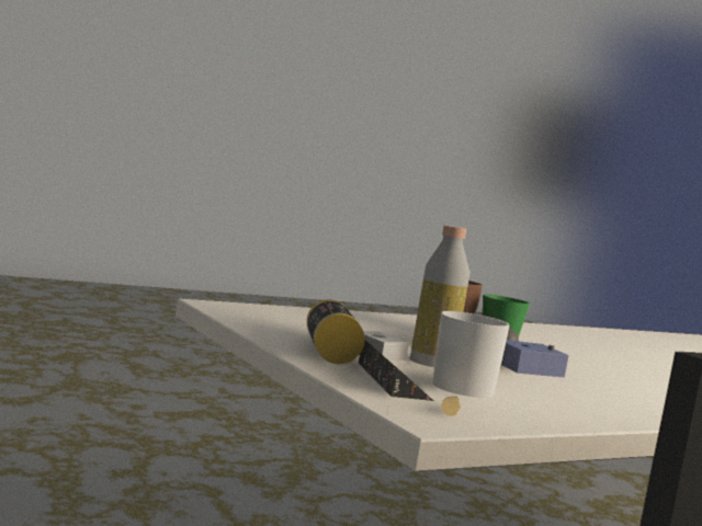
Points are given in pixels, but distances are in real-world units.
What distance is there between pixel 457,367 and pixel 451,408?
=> 10 cm
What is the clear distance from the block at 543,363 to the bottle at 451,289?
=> 9 cm
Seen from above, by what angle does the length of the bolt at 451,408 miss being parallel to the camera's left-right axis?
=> 74°
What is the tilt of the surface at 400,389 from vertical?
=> 0°
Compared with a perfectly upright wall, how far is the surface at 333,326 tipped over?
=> 0°
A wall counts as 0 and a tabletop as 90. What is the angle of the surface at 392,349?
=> 0°
